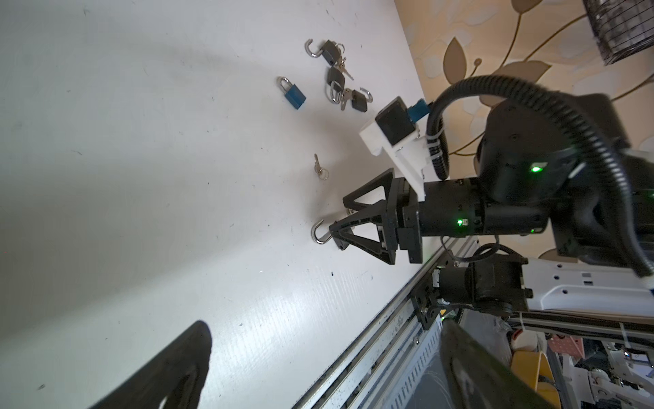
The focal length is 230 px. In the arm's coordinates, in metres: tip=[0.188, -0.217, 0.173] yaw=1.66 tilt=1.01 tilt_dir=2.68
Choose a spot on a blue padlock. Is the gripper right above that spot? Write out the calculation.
Blue padlock: pixel (294, 94)
Where the gripper would land: (211, 311)
Error right in the picture: about 0.061 m
Error up in the picture: about 0.255 m
Picture right, in the arm's axes = (cos(yaw), sin(yaw)) = (cos(1.66), sin(1.66)) = (-0.089, 0.996)
Picture up, in the arm's axes = (-sin(yaw), cos(yaw)) = (-0.996, -0.089)
Move = error right * picture right + error up * picture up = 0.061 * (-0.089, 0.996) + 0.255 * (-0.996, -0.089) = (-0.259, 0.038) m
Target = tip + move = (0.188, -0.217) + (-0.259, 0.038) = (-0.071, -0.179) m
Length of the move = sqrt((-0.259)^2 + 0.038^2) = 0.262 m
Lined up (within 0.02 m)? 0.262 >= 0.02, so no
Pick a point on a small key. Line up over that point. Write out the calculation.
Small key: pixel (346, 97)
Where the gripper would land: (211, 311)
Error right in the picture: about 0.165 m
Error up in the picture: about 0.313 m
Picture right, in the arm's axes = (cos(yaw), sin(yaw)) = (cos(1.66), sin(1.66)) = (-0.089, 0.996)
Picture up, in the arm's axes = (-sin(yaw), cos(yaw)) = (-0.996, -0.089)
Move = error right * picture right + error up * picture up = 0.165 * (-0.089, 0.996) + 0.313 * (-0.996, -0.089) = (-0.326, 0.136) m
Target = tip + move = (0.188, -0.217) + (-0.326, 0.136) = (-0.138, -0.081) m
Length of the move = sqrt((-0.326)^2 + 0.136^2) = 0.353 m
Lined up before moving (within 0.02 m)? 0.353 >= 0.02, so no
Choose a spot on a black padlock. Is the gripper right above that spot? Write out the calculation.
Black padlock: pixel (332, 54)
Where the gripper would land: (211, 311)
Error right in the picture: about 0.126 m
Error up in the picture: about 0.367 m
Picture right, in the arm's axes = (cos(yaw), sin(yaw)) = (cos(1.66), sin(1.66)) = (-0.089, 0.996)
Picture up, in the arm's axes = (-sin(yaw), cos(yaw)) = (-0.996, -0.089)
Move = error right * picture right + error up * picture up = 0.126 * (-0.089, 0.996) + 0.367 * (-0.996, -0.089) = (-0.377, 0.093) m
Target = tip + move = (0.188, -0.217) + (-0.377, 0.093) = (-0.189, -0.124) m
Length of the move = sqrt((-0.377)^2 + 0.093^2) = 0.388 m
Lined up (within 0.02 m)? 0.388 >= 0.02, so no
